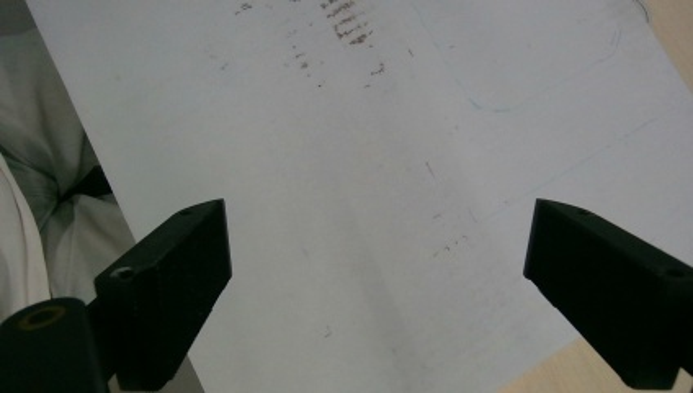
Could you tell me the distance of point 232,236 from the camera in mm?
281

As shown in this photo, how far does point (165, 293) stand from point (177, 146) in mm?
251

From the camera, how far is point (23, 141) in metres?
0.400

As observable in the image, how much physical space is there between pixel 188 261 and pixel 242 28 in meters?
0.286

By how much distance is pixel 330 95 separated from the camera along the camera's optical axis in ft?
0.997

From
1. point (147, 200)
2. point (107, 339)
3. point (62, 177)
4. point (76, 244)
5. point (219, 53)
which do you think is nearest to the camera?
point (107, 339)

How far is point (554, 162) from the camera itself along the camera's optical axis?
312mm

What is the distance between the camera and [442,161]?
0.996 ft

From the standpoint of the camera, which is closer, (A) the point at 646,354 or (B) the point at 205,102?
(A) the point at 646,354

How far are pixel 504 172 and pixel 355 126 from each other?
134 mm

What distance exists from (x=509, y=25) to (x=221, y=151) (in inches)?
11.19

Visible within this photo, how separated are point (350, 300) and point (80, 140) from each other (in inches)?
15.26

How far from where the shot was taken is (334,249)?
11.22 inches

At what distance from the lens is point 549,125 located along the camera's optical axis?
1.040 ft

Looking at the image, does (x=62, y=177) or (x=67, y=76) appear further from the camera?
(x=62, y=177)

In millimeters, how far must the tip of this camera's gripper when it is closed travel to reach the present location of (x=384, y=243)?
181

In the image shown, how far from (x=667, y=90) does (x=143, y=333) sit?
17.73 inches

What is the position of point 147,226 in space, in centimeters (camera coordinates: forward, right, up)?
(27.7, -15.5, -2.4)

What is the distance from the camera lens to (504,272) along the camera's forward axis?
0.294 meters

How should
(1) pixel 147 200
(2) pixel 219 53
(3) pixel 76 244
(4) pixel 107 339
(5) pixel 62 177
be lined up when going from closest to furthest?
(4) pixel 107 339 → (1) pixel 147 200 → (2) pixel 219 53 → (3) pixel 76 244 → (5) pixel 62 177

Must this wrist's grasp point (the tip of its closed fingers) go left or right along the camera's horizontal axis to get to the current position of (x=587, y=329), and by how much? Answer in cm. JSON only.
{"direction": "right", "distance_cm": 4.5}

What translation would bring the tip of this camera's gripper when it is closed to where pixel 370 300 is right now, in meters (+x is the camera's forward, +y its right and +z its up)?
(0.169, 0.010, -0.076)

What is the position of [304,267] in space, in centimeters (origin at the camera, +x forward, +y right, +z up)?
(28.1, -3.3, -5.7)

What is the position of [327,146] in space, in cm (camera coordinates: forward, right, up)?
(29.7, -1.5, 4.1)

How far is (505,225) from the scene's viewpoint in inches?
11.80

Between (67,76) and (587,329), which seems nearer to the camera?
(587,329)

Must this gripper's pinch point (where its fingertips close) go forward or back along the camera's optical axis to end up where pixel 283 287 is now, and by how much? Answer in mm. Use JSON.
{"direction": "forward", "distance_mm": 165}
